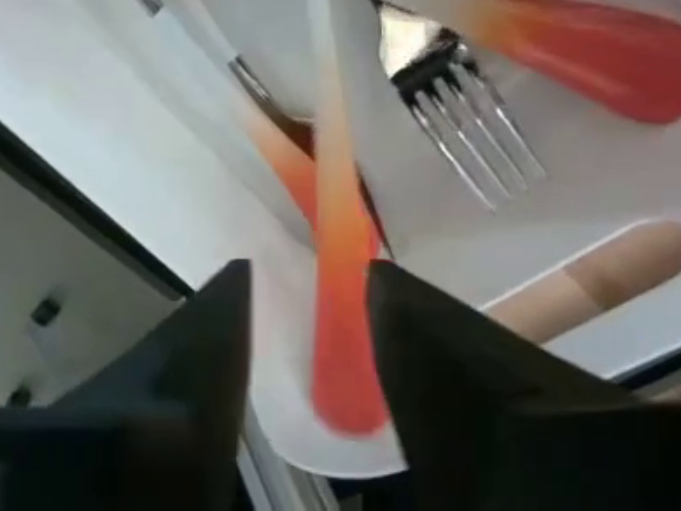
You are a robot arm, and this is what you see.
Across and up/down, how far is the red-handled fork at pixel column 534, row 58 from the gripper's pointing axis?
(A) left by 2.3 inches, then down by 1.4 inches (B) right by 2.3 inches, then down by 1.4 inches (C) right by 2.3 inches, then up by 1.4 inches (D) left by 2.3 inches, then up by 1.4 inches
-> (C)
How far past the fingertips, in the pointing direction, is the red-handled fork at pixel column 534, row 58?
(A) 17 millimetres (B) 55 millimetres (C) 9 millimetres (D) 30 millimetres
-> (B)
